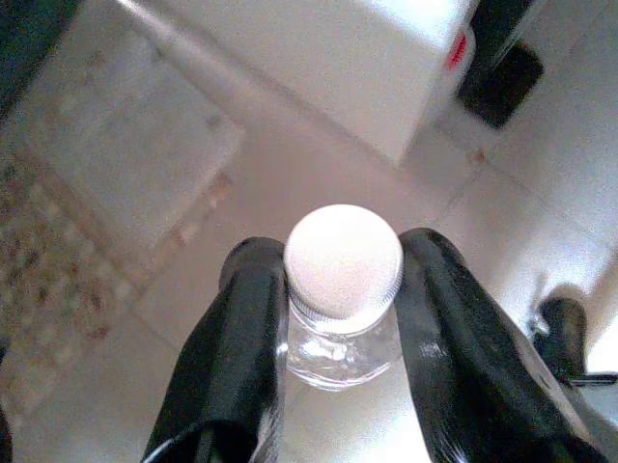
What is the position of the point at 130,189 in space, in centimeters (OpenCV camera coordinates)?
(-34.1, -7.6, 73.4)

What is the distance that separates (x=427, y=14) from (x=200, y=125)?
1.760ft

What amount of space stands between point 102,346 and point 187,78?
1.733 feet

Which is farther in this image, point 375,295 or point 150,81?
point 150,81

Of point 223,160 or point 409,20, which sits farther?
point 223,160

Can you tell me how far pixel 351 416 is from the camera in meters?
0.642

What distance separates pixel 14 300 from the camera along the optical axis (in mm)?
761

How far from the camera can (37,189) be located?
77.4cm

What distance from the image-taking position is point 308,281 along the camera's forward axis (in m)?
0.085

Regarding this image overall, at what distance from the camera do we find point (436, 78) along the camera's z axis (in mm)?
336

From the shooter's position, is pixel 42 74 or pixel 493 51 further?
pixel 42 74

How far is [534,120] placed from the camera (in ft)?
2.076

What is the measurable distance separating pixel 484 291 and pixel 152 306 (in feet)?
2.419

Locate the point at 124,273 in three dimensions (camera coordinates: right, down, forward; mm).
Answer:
(-351, 82, 729)

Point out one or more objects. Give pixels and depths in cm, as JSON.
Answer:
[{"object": "white-capped bottle", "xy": [343, 280], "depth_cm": 8.5}, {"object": "patterned rug", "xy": [58, 280], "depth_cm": 74.8}]

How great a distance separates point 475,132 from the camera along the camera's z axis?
64.2 cm

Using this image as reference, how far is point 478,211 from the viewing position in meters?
0.639

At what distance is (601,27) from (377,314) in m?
0.782
